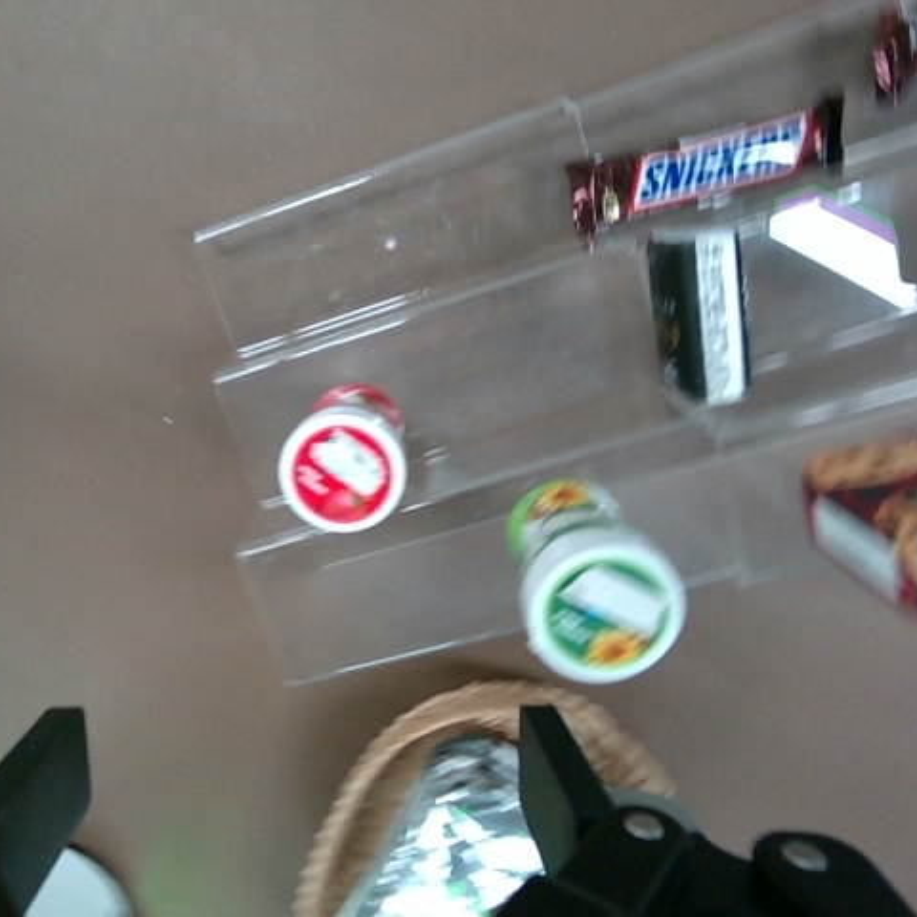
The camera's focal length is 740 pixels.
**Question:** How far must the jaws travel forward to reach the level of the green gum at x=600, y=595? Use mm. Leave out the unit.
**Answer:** 111

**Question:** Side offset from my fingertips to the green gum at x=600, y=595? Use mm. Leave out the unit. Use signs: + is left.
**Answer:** -99

